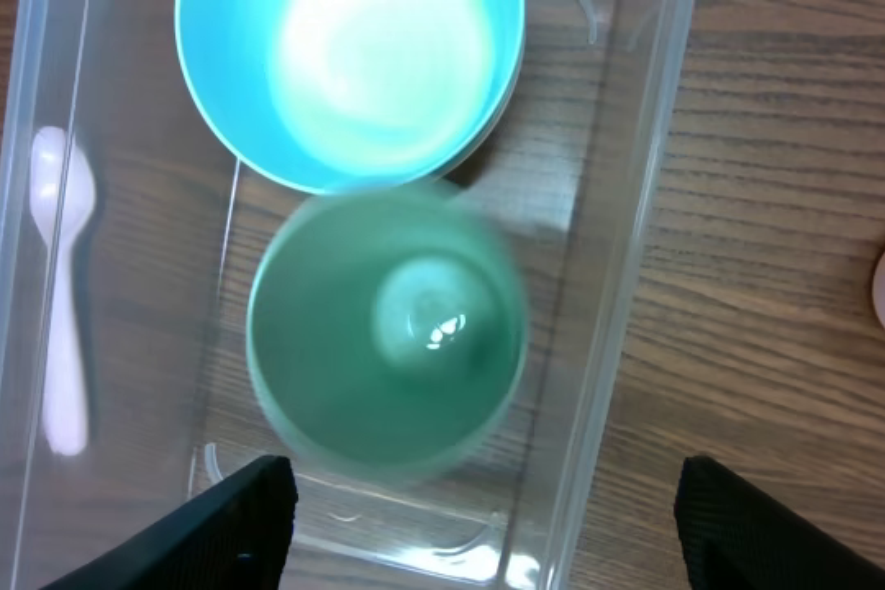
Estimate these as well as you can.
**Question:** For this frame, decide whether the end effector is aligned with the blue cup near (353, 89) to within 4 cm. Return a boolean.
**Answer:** False

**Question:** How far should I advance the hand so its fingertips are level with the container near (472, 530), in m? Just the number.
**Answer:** 0.110

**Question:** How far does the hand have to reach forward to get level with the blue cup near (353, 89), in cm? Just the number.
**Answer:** 16.6

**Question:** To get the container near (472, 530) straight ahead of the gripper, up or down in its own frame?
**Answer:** down

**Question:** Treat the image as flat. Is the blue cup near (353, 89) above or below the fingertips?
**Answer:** Above

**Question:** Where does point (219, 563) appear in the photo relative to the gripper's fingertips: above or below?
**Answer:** Below

